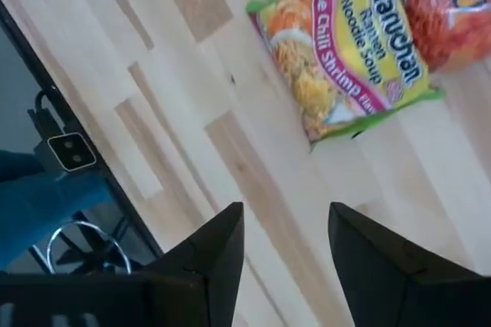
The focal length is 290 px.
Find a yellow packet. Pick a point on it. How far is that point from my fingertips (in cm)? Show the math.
Where the fingertips would meet: pixel (287, 215), depth ≈ 10.9 cm
Yellow packet: pixel (352, 66), depth ≈ 22.5 cm
Forward = object depth - fingertip depth = 22.5 - 10.9 = 11.6 cm
Right of the fingertips ≈ 6.1 cm
Down from the fingertips ≈ -9.4 cm
Straight-line distance = √(forward² + right² + down²) = √(11.6² + 6.1² + (-9.4)²) = 16.1 cm
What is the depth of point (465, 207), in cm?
27.5
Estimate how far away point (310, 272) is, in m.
0.333
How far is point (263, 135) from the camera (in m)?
0.307
